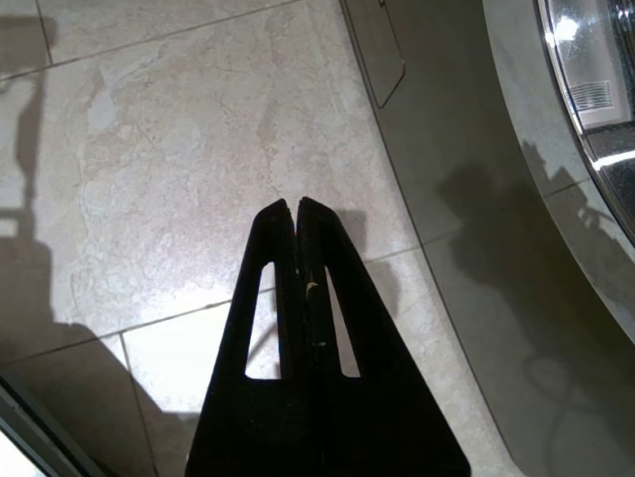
> Can you tell me whether the point at [97, 44] or the point at [506, 142] is closer to the camera?
the point at [506, 142]
> How far off is the point at [220, 299] from the point at [525, 285] in inches? No need to be exact.
~13 in
> What distance is the point at [525, 285] from the camera at in inches? No need to be exact.
~16 in
> Q: distance between the point at [97, 44] and the point at [506, 142] in inches? No need to be exact.
~19 in
> I want to know how far the point at [543, 132] is from the point at [88, 92]. Report lengths in inches. No need to be exact.
~20 in
> Along the optical axis, what's the offset from the point at [543, 132] to the point at [88, 92] in inches? No need to be exact.
~11 in
> depth from camera for the point at [103, 184]
Report lengths in inches. No need to be exact.
~23 in
> What's the camera depth reading for the point at [220, 299] in inches? No need to be exact.
~23 in
